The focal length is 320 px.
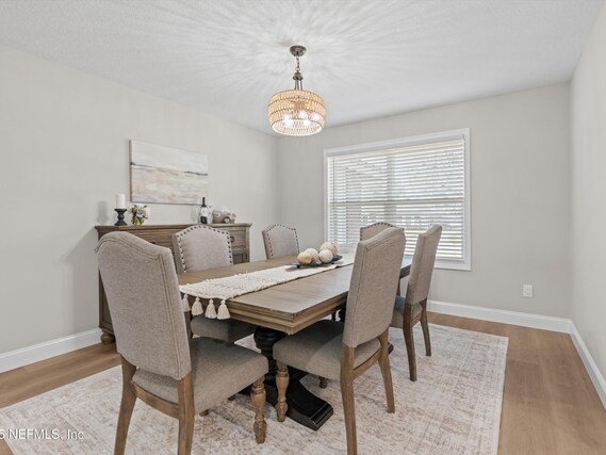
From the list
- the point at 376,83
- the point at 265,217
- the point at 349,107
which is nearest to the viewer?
the point at 376,83

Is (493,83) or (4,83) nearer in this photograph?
(4,83)

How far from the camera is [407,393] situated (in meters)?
2.05

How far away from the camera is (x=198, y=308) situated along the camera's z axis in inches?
61.8

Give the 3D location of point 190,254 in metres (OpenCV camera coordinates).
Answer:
(-0.84, 0.20, 2.44)

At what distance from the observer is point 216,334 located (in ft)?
6.75

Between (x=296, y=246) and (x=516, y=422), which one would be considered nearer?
(x=516, y=422)

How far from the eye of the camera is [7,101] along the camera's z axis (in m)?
2.50

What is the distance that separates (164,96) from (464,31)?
288 cm

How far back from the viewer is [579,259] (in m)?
2.72

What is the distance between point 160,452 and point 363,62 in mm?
2964

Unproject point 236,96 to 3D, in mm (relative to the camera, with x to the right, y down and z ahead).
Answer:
(-696, -1386, 3444)

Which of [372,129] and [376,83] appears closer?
[376,83]

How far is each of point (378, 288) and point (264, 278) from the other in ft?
2.41

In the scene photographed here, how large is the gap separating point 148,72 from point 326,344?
2.79 metres

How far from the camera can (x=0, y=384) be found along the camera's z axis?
89.8 inches

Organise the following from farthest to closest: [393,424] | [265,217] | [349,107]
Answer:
1. [265,217]
2. [349,107]
3. [393,424]

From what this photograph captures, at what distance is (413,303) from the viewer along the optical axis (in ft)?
7.31

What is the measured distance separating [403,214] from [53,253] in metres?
3.63

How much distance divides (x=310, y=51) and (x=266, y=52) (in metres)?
0.34

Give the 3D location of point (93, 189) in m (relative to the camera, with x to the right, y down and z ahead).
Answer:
(-1.91, -0.35, 2.99)

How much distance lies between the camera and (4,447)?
5.37 feet

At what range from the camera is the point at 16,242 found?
2.54 meters
